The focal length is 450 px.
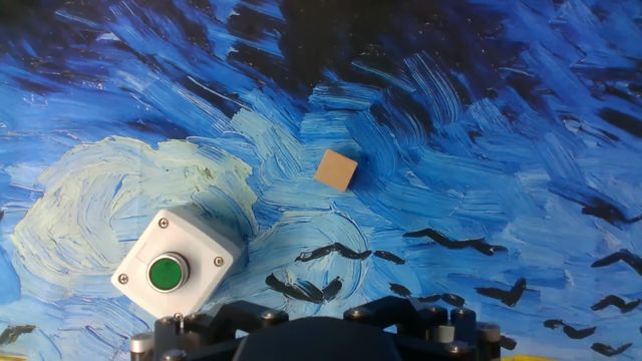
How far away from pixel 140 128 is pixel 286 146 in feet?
0.443

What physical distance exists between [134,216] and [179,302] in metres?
0.112

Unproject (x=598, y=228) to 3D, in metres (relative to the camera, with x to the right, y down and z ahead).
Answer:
(0.259, 0.049, 0.431)

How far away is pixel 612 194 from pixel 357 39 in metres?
0.282

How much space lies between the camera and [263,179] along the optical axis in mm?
424

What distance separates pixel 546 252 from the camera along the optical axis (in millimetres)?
430

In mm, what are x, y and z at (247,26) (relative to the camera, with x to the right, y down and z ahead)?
(-72, -140, 424)

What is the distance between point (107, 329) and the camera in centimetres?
42.1

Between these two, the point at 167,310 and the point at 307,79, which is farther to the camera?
the point at 307,79

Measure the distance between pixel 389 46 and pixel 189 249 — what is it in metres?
0.255

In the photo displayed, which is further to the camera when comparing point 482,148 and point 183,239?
point 482,148

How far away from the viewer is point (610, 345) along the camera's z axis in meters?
0.431

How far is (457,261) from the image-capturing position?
1.405 ft

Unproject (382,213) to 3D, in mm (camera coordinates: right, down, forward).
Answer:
(55, 35, 427)

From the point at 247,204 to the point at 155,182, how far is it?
87mm

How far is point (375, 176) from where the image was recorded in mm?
426

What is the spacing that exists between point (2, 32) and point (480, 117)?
453 mm

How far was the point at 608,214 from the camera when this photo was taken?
43.1 cm

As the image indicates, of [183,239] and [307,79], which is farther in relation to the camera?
[307,79]

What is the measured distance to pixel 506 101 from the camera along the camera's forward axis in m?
0.429

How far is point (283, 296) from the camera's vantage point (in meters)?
0.423
